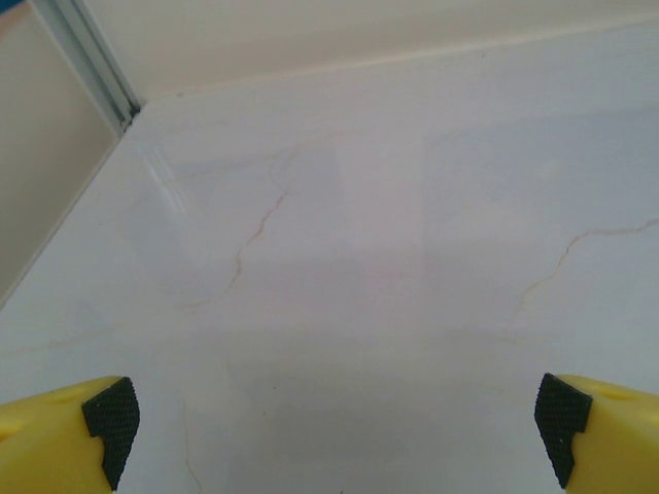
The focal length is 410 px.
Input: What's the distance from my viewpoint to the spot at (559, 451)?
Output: 8.6 centimeters
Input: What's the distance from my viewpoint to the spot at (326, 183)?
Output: 33.1 centimeters
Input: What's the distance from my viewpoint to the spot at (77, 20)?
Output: 45.1 centimeters
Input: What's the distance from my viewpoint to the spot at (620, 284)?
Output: 22.3 centimeters
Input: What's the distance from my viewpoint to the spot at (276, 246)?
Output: 29.1 centimeters
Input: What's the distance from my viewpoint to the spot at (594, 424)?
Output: 7.5 centimeters
